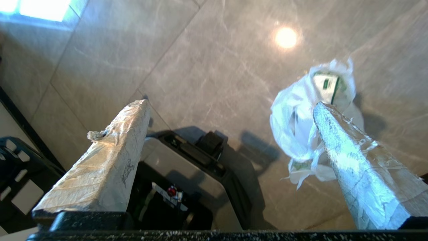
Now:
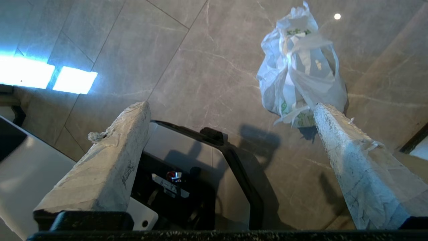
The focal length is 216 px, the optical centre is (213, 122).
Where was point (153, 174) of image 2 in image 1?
[153, 183]
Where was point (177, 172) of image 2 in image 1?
[178, 192]
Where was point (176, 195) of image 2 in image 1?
[175, 207]
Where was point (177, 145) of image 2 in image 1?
[179, 167]
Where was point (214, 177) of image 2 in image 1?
[213, 205]
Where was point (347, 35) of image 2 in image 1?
[379, 69]
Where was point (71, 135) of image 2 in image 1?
[59, 95]
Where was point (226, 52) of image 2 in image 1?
[241, 49]
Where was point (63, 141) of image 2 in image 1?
[50, 99]
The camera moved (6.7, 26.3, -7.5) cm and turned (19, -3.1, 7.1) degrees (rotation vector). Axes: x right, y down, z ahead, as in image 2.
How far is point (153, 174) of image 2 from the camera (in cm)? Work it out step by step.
In image 1: (153, 183)
Lens distortion: small
With the camera's turn undone = (153, 183) rotated by (-19, 3.1, -7.1) degrees = (170, 278)
Shift in y = 278 - 174 = 104 px
Pixels from centre = 278 - 122 = 156 px
Depth = (focal length × move down - pixels from centre × move ahead) / shift = (216 × 26.3 - 156 × (-7.5)) / 104 = (5680.8 - (-1170)) / 104 = 6850.8 / 104 = 65.9 cm
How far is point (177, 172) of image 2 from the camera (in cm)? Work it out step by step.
In image 1: (178, 192)
Lens distortion: small
With the camera's turn undone = (178, 192) rotated by (-19, 3.1, -7.1) degrees = (200, 288)
Shift in y = 288 - 172 = 116 px
Pixels from centre = 288 - 122 = 166 px
Depth = (focal length × move down - pixels from centre × move ahead) / shift = (216 × 26.3 - 166 × (-7.5)) / 116 = (5680.8 - (-1245)) / 116 = 6925.8 / 116 = 59.7 cm
